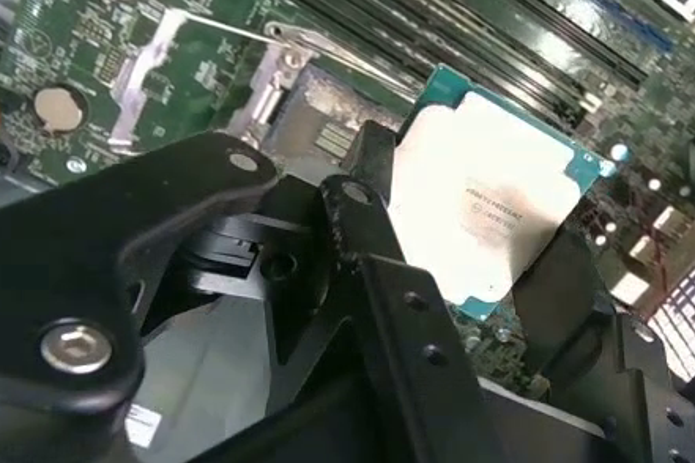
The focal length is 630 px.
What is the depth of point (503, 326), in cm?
34.3
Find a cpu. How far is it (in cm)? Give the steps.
Position in the image: (483, 207)
Opposite edges: (396, 148), (546, 243)
Apparent size = √((546 - 396)² + (243 - 148)²) = 178 px
Physical size ≈ 4.3 cm
Depth = focal length · physical size / apparent size = 630 · 4.3 / 178 = 15.2 cm
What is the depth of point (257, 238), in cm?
10.4
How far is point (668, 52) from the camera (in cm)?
27.8
